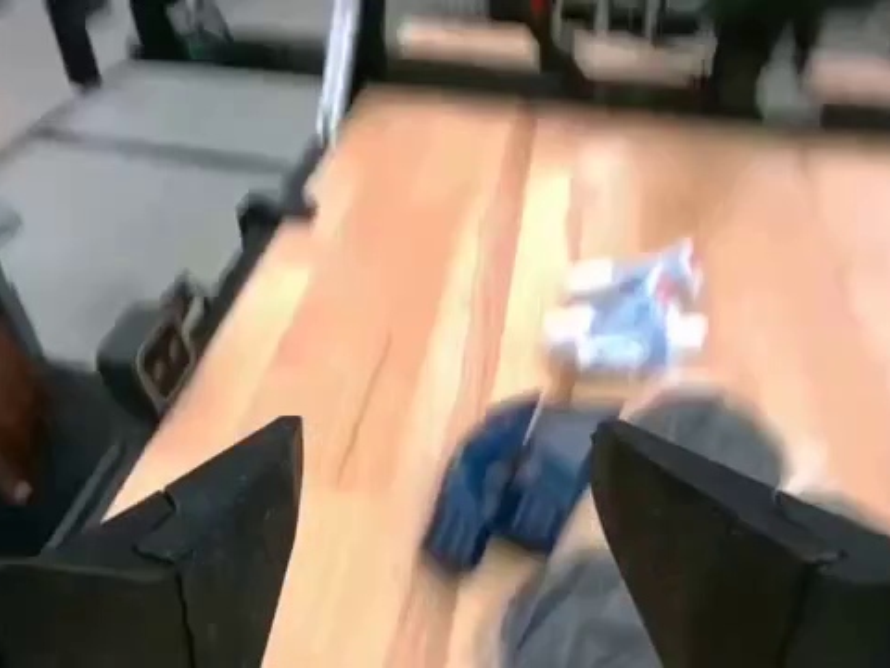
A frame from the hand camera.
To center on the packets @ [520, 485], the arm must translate right.
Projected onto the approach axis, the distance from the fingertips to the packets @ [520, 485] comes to 6.0 inches.
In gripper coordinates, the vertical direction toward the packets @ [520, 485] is down.
